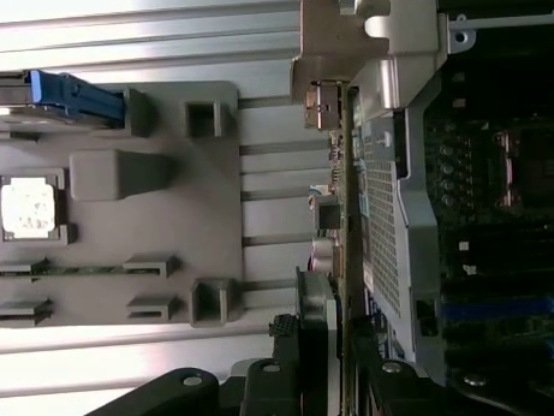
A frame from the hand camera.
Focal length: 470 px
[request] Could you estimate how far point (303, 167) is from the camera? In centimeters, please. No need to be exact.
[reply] 41 cm
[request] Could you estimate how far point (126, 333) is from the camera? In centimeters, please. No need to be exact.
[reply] 43 cm
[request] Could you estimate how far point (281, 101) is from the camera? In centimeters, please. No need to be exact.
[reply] 40 cm
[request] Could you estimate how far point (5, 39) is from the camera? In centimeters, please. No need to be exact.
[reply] 41 cm
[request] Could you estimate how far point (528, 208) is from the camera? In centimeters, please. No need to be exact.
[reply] 39 cm
